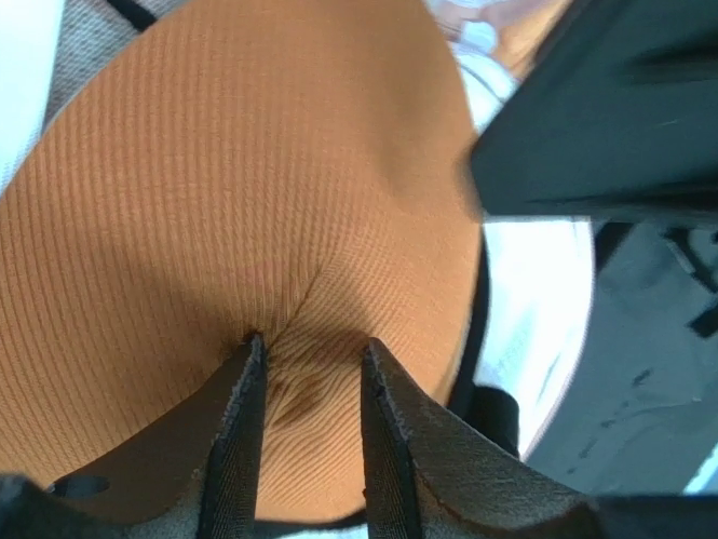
Tell me which is closer to the gripper: the bra or the black strap at pixel (x=130, y=14). Tell me briefly.
Answer:
Should be the bra.
